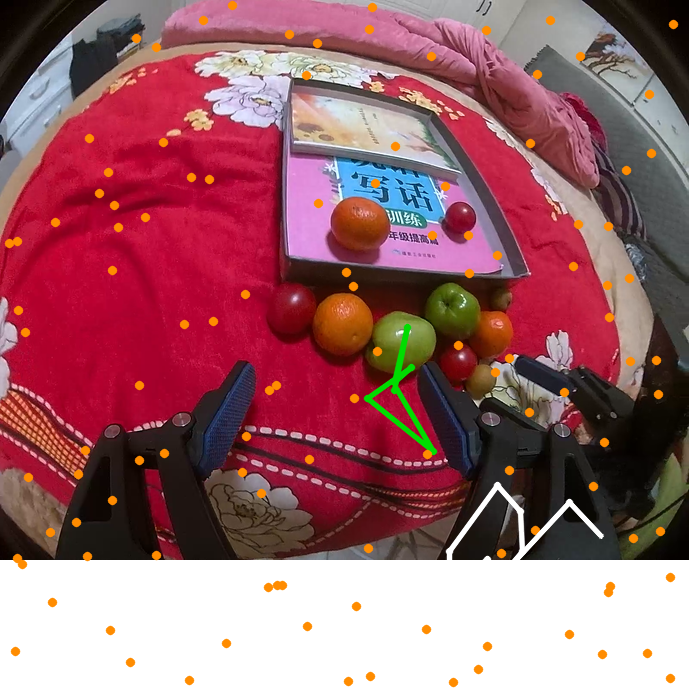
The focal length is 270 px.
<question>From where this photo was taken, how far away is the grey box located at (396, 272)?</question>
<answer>Its depth is about 16.6 cm.</answer>
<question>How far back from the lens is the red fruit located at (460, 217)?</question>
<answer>22.5 cm from the camera.</answer>
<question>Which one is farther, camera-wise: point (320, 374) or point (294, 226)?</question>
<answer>Looks like point (294, 226).</answer>
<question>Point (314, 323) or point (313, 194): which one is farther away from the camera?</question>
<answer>Point (313, 194) lies farther out.</answer>
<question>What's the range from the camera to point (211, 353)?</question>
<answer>Roughly 14.1 cm from the viewpoint.</answer>
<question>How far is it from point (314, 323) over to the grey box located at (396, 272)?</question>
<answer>Roughly 6.1 cm in a straight line.</answer>
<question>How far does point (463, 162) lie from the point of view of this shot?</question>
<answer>Looks like 28.7 cm.</answer>
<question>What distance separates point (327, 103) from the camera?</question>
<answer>Close to 28.2 cm.</answer>
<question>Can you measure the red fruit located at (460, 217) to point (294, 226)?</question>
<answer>It comes to 15.2 cm.</answer>
